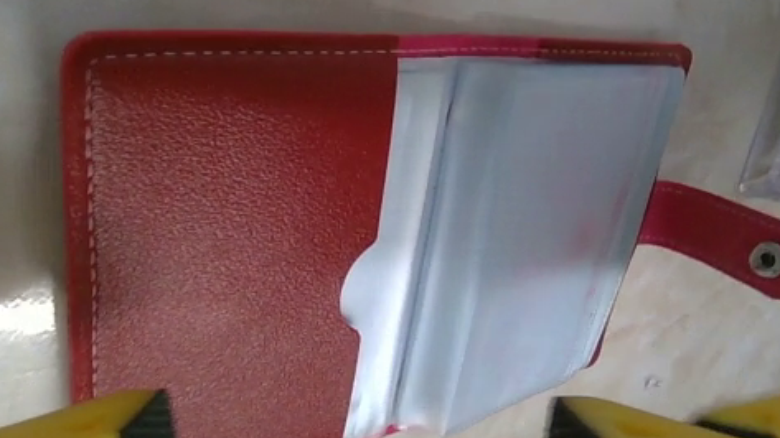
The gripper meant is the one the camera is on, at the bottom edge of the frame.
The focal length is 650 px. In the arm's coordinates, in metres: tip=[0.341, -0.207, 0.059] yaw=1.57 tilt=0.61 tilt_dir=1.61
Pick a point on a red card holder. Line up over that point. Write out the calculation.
Red card holder: at (225, 153)
Going straight down, the gripper lands at: (249, 303)
Offset right in the image ~ -0.002 m
Offset up in the image ~ 0.030 m
Image right, in the arm's axes = (cos(yaw), sin(yaw)) = (cos(1.57), sin(1.57)) = (0.001, 1.000)
Image up, in the arm's axes = (-sin(yaw), cos(yaw)) = (-1.000, 0.001)
Move = offset right * image right + offset up * image up = -0.002 * (0.001, 1.000) + 0.030 * (-1.000, 0.001) = (-0.030, -0.002) m
New position = tip + move = (0.341, -0.207) + (-0.030, -0.002) = (0.311, -0.209) m
Distance to move = sqrt((-0.030)**2 + (-0.002)**2) = 0.030 m
Lined up to begin with (within 0.02 m)? 0.030 >= 0.02, so no
